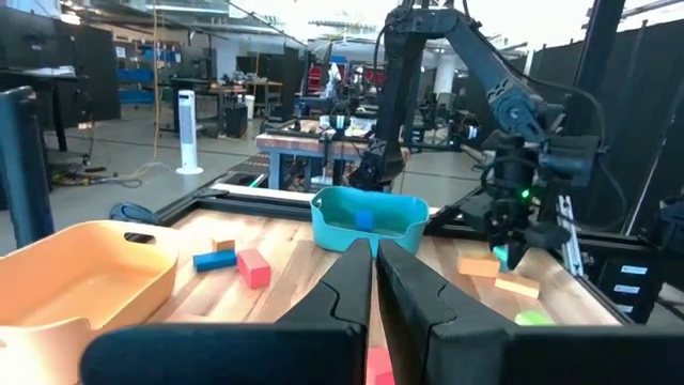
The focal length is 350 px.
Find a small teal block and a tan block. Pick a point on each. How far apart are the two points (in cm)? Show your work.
Small teal block: at (217, 260), depth: about 51.8 cm
Tan block: at (476, 263), depth: about 56.7 cm
Difference in the image plane: about 40.7 cm
Depth difference = 56.7 - 51.8 = 4.9 cm
Straight-line distance = sqrt(difference in the image plane^2 + depth difference^2) = sqrt(40.7^2 + 4.9^2) = 41.0 cm
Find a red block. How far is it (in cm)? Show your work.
Location: (252, 265)
Edges: (253, 249), (253, 288)
Size in pixels = 288 - 249 = 39 px
Actual size: about 5.8 cm
Depth = focal length * actual size / size in pixels = 350 * 5.8 / 39 = 52.1 cm
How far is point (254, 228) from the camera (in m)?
0.67
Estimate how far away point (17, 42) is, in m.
3.25
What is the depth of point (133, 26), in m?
4.72
